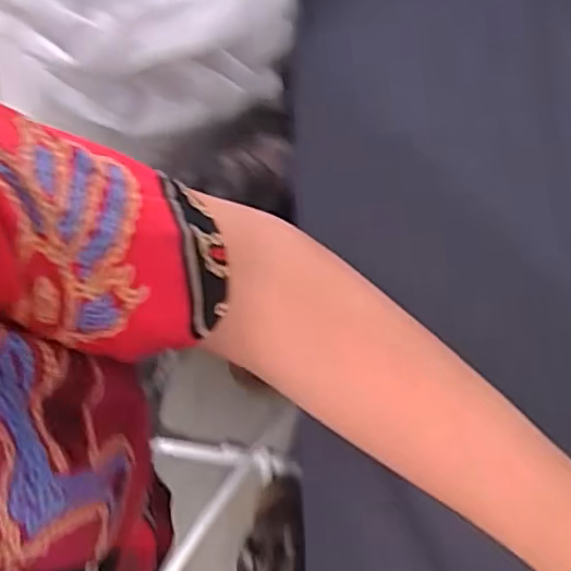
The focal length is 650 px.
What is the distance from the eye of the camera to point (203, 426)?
2.819ft

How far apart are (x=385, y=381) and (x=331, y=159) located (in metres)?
0.215

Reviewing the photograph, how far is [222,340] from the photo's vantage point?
0.323m

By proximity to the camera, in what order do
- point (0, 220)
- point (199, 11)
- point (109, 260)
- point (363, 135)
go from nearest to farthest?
point (0, 220) < point (109, 260) < point (199, 11) < point (363, 135)

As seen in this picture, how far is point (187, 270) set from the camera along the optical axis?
0.926 feet

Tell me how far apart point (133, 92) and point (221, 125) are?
7.3cm

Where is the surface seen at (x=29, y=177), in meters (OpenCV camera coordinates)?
(-0.093, -0.040, 0.231)

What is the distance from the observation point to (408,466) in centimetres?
32.3

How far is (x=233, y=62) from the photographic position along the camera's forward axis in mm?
465

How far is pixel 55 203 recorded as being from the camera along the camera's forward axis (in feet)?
0.775

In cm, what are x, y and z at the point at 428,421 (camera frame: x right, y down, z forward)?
(6.3, 5.8, 30.3)

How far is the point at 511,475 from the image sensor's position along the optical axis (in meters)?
0.294

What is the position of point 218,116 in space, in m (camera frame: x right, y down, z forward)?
(-0.052, -0.132, 0.488)

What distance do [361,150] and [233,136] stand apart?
103mm

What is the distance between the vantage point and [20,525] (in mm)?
253

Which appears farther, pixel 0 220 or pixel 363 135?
pixel 363 135

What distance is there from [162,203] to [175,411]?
0.623 m

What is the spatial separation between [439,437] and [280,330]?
84 mm

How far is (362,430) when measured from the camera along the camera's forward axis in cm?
32.5

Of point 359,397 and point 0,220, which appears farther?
point 359,397

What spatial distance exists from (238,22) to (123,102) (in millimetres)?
129

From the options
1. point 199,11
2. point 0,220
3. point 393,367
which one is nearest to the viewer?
point 0,220
